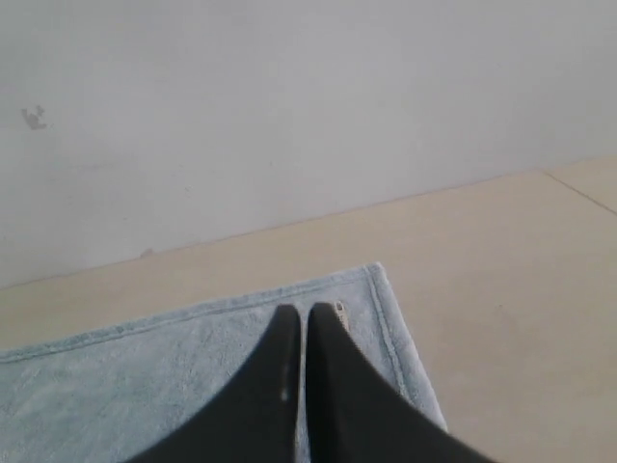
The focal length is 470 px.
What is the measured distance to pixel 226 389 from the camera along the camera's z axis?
78 mm

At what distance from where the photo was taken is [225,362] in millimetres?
448

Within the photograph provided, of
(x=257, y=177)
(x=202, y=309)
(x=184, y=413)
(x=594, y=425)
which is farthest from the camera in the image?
(x=257, y=177)

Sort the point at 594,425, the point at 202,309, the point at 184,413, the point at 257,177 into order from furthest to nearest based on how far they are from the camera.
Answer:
1. the point at 257,177
2. the point at 202,309
3. the point at 184,413
4. the point at 594,425

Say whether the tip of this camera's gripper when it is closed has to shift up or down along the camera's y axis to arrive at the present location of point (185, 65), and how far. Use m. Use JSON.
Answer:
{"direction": "up", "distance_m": 0.208}

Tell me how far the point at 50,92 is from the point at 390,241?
45.2 cm

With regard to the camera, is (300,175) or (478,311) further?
(300,175)

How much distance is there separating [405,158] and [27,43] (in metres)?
0.486

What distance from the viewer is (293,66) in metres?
0.588

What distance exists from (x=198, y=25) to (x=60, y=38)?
6.21 inches

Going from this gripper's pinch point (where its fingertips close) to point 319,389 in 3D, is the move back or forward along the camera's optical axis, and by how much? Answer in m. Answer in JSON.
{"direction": "back", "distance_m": 0.036}

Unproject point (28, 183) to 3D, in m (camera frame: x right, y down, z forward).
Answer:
(-0.367, -0.036, 0.632)

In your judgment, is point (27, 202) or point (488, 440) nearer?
point (488, 440)

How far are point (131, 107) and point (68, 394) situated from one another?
1.100 feet

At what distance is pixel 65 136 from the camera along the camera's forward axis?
60.7 centimetres

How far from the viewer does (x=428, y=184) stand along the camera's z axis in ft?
2.243

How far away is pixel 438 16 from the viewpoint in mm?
575

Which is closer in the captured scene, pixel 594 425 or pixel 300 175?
pixel 594 425

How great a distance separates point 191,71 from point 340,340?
0.544 m

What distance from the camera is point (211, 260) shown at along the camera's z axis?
0.651m

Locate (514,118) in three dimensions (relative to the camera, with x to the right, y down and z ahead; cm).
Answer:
(27.9, -12.5, 64.4)

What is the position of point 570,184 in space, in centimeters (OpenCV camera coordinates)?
(34.4, -3.4, 62.7)

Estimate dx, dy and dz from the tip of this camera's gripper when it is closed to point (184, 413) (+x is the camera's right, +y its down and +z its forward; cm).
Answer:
(-10.1, 13.7, 27.9)

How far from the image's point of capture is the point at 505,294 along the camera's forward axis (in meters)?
0.453

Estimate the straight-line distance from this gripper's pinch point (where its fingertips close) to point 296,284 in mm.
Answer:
430

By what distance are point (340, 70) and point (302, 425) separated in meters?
0.539

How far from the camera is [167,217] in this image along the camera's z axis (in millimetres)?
677
